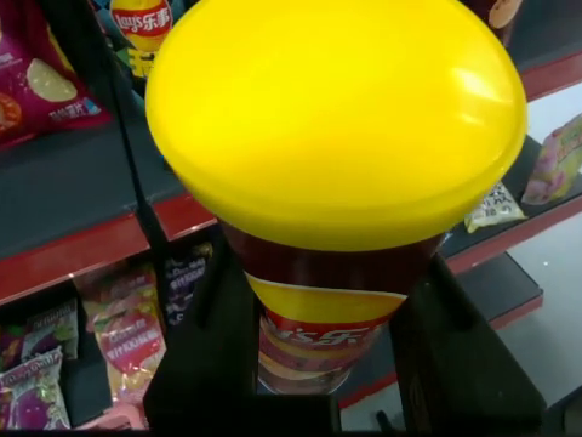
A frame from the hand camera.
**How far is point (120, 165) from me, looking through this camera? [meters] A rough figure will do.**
0.42 m.

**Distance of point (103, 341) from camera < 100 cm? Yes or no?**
Yes.

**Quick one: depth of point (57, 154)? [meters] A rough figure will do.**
0.45 m.

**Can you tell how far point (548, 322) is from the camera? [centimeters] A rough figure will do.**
126 cm.

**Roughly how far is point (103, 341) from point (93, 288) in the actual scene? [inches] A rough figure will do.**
5 in.

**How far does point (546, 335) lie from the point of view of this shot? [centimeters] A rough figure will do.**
124 cm.

